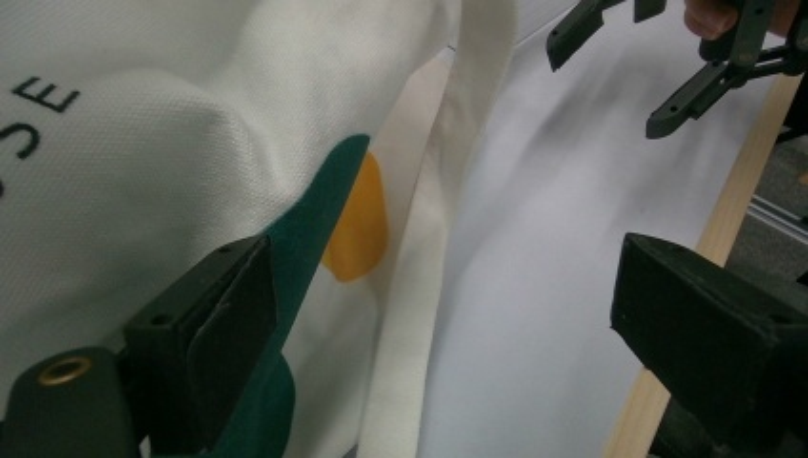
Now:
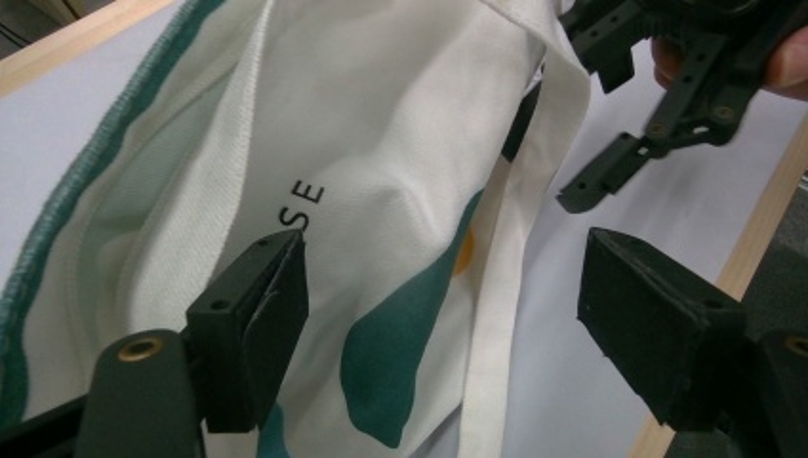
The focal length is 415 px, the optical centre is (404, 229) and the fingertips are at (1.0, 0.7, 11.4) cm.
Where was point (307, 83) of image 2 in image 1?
out of view
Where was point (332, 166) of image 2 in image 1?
[98, 63]
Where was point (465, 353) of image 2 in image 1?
[366, 375]
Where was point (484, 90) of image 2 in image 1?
[371, 5]
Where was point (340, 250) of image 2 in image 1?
[112, 198]
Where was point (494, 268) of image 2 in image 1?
[408, 265]
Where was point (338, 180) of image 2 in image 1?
[107, 83]
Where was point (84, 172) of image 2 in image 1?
out of view
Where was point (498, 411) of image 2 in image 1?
[407, 451]
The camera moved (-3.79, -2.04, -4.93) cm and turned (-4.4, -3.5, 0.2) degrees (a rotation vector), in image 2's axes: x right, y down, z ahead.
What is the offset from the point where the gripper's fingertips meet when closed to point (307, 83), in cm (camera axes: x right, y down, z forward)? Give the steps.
In image 1: out of view, so can't triangulate
Depth ≈ 13.4 cm
Right of the camera = (x − centre x) × depth / focal length = (307 − 404) × 13.4 / 415 = -3.1 cm
Down from the camera = (y − centre y) × depth / focal length = (83 − 229) × 13.4 / 415 = -4.7 cm
From the fingertips = (right, down, depth) − fingertips = (-3.1, -4.7, 13.4) − (1.0, 0.7, 11.4) = (-4.1, -5.4, 2.0) cm
If I closed now, would that point be between the fingertips? no
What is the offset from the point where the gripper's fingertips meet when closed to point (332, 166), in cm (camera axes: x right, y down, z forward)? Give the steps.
In image 1: (98, 63)
Lens distortion: small
Without the rotation = (98, 63) rotated by (4.4, 3.5, -0.2) degrees = (126, 34)
Disparity in x = 126 − 332 = -206 px
Pixels from centre = 126 − 404 = -278 px
Depth = (focal length × move right − pixels from centre × move ahead) / disparity = (415 × (-3.79) − (-278) × (-4.93)) / (-206) = (-1572.85 − 1370.54) / (-206) = -2943.39 / (-206) = 14.3 cm
Right of the camera = (x − centre x) × depth / focal length = (332 − 404) × 14.3 / 415 = -2.5 cm
Down from the camera = (y − centre y) × depth / focal length = (166 − 229) × 14.3 / 415 = -2.2 cm
From the fingertips = (right, down, depth) − fingertips = (-2.5, -2.2, 14.3) − (1.0, 0.7, 11.4) = (-3.5, -2.9, 2.9) cm
If I closed now, would that point be between the fingertips? no
